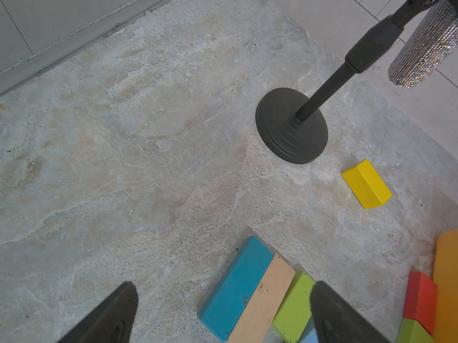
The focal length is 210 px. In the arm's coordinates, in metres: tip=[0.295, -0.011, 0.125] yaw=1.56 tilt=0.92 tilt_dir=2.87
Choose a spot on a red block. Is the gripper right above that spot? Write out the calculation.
Red block: pixel (419, 296)
Spot straight below the gripper: (185, 276)
Offset right in the image ≈ 0.285 m
Offset up in the image ≈ -0.023 m
Image right, in the arm's axes = (cos(yaw), sin(yaw)) = (cos(1.56), sin(1.56)) = (0.011, 1.000)
Image up, in the arm's axes = (-sin(yaw), cos(yaw)) = (-1.000, 0.011)
Move = offset right * image right + offset up * image up = 0.285 * (0.011, 1.000) + (-0.023) * (-1.000, 0.011) = (0.026, 0.285) m
Goal = tip + move = (0.295, -0.011) + (0.026, 0.285) = (0.321, 0.274) m
Length of the move = sqrt(0.026^2 + 0.285^2) = 0.286 m
Lined up (within 0.02 m)? 0.286 >= 0.02, so no
